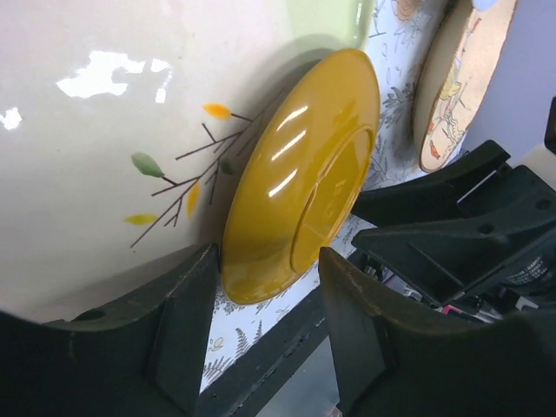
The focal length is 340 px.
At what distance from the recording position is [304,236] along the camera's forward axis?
0.172 m

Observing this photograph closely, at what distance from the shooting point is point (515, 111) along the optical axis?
1.796 ft

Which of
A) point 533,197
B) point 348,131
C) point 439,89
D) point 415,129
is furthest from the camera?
point 415,129

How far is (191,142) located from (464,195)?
0.751 feet

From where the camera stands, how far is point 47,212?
9.5 cm

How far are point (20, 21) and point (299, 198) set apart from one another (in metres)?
0.106

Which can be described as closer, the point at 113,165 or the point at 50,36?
the point at 50,36

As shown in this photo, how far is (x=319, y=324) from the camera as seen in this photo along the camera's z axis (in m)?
0.365

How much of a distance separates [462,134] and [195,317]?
41.7 centimetres

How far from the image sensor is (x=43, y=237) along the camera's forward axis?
9.7 centimetres

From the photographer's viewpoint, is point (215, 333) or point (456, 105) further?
point (456, 105)

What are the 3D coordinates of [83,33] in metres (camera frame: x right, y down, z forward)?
(-0.047, -0.044, 0.084)

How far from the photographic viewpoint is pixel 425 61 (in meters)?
0.284

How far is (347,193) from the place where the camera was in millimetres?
206

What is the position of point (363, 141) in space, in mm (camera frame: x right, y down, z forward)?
(50, -38, 184)

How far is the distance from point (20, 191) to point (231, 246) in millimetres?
76

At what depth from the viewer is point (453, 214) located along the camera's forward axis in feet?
0.883
